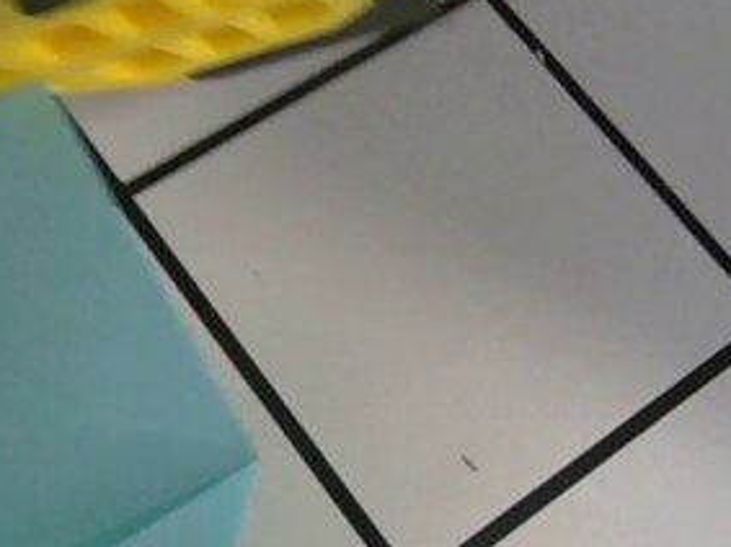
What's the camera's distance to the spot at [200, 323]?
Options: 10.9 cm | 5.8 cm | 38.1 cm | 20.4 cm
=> 20.4 cm
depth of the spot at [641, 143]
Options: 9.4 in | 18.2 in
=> 9.4 in
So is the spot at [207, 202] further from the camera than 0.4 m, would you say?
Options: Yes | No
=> No
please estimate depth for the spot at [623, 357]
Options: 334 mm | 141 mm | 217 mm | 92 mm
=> 217 mm
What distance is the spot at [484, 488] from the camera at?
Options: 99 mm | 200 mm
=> 200 mm
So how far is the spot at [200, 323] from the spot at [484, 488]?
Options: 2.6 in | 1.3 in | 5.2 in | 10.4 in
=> 2.6 in
